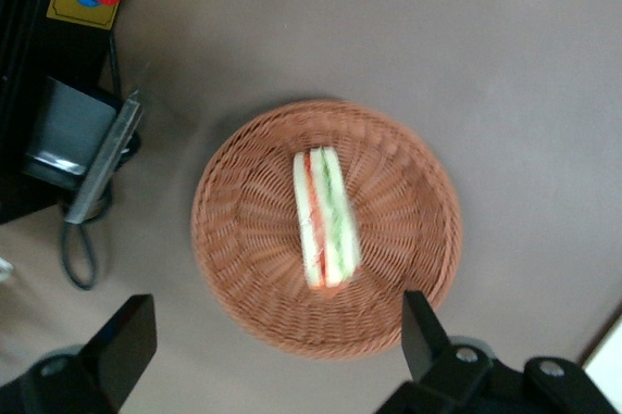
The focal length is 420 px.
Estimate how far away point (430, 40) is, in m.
0.464
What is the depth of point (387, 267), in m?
0.499
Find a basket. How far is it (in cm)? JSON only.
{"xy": [246, 263], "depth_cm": 51.1}
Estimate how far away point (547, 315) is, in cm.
50.6
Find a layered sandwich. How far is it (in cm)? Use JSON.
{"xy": [324, 217], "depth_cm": 41.7}
